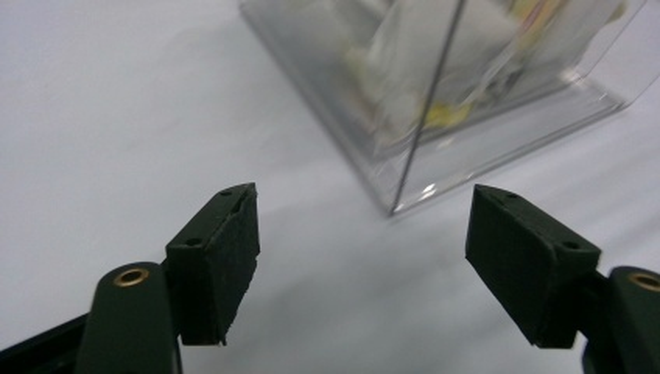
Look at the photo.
| depth of the point at (133,120) | 163 mm |
| far object the point at (204,223) vs the point at (47,243) | the point at (47,243) |
| the point at (357,250) distance from lens | 129 mm |
| more distant: the point at (189,148) or the point at (360,304) | the point at (189,148) |
| the point at (649,139) depth estimate | 169 mm |
